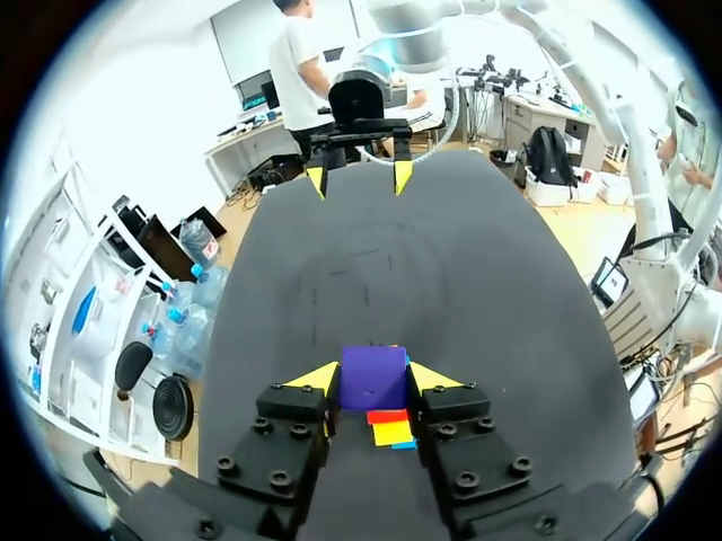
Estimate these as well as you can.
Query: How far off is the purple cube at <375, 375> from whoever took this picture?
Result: 9.9 cm
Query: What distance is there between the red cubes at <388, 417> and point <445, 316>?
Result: 20.0 cm
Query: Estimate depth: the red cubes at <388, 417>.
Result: 14.9 cm
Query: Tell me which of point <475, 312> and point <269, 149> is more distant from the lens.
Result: point <269, 149>
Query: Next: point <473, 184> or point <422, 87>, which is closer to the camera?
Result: point <473, 184>
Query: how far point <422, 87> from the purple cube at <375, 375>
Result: 211.7 cm
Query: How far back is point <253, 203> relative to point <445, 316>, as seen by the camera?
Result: 193.2 cm
